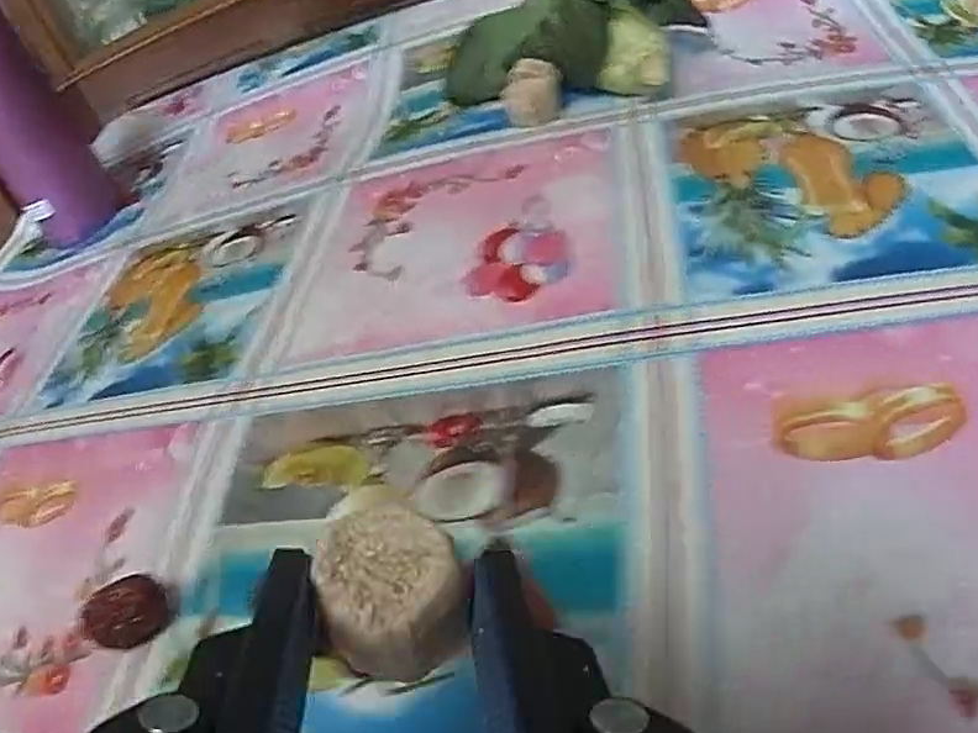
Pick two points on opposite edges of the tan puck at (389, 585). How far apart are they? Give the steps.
Physical size ~ 3.3 cm
Endpoints: (385, 682), (394, 492)
Size in the image = sqrt((394 - 385)**2 + (682 - 492)**2) = 190 px
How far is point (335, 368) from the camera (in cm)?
26.2
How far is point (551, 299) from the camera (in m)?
0.24
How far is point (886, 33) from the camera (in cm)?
28.4
